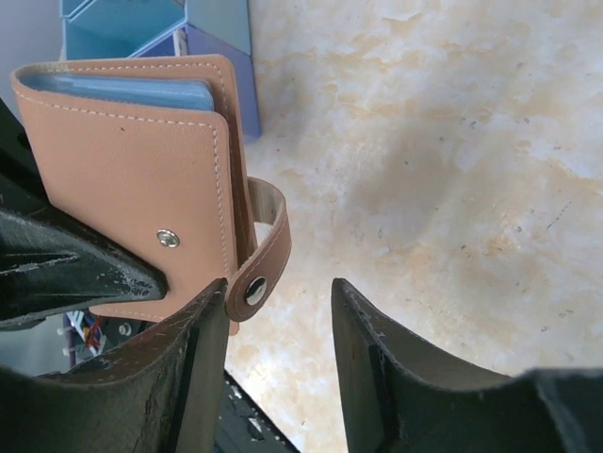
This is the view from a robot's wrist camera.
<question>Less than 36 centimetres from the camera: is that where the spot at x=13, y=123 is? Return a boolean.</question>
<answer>True</answer>
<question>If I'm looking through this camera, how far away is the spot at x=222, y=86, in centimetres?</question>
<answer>Around 12.2 centimetres.</answer>
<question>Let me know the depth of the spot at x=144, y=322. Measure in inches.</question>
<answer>I'd say 16.5 inches.</answer>
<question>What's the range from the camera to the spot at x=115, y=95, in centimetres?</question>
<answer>The camera is 12.6 centimetres from the spot at x=115, y=95.</answer>
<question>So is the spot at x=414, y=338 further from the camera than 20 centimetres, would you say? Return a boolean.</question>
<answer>False</answer>
